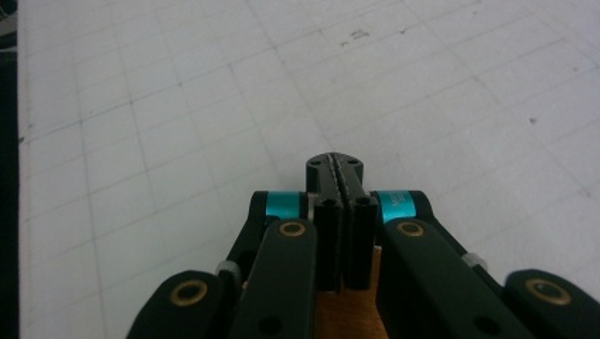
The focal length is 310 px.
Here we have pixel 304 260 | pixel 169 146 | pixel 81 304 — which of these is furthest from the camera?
pixel 169 146

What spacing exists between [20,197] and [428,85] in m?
0.173

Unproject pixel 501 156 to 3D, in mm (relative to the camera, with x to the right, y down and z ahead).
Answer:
(75, -5, 114)

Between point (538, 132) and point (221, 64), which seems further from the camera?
point (221, 64)

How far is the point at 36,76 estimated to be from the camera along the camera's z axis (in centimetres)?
15.2

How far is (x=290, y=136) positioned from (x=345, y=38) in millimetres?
60

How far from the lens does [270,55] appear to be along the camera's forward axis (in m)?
0.146

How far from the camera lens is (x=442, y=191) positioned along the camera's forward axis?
10.9 centimetres

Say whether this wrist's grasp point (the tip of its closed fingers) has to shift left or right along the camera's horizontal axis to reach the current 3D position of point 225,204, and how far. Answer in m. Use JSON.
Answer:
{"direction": "left", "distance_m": 0.036}

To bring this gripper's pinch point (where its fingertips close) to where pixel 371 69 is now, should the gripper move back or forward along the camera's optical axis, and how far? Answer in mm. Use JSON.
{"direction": "forward", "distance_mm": 25}

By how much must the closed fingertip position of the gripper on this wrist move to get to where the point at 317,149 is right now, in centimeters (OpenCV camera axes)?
(-0.2, -1.4, 0.9)

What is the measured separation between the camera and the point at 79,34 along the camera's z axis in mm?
165

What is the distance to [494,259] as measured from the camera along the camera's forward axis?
0.321ft

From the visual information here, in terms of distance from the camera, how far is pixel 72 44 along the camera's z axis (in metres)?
0.161

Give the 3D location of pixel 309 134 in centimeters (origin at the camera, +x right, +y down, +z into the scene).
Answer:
(0.4, -1.4, 12.4)

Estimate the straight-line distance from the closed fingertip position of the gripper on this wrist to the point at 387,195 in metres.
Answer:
0.038

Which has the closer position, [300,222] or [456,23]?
[300,222]

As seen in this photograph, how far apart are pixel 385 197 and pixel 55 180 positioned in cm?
13.0

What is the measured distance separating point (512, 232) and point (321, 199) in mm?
72

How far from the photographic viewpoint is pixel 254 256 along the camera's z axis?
6.9 centimetres

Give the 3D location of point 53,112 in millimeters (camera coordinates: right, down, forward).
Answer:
(-114, -26, 141)

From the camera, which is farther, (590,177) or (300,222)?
(590,177)

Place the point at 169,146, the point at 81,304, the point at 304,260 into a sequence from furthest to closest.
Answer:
the point at 169,146
the point at 81,304
the point at 304,260

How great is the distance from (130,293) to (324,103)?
100 millimetres

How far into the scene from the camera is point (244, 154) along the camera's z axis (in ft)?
0.402

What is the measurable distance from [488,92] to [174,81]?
0.138 m

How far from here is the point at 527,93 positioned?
0.125 metres
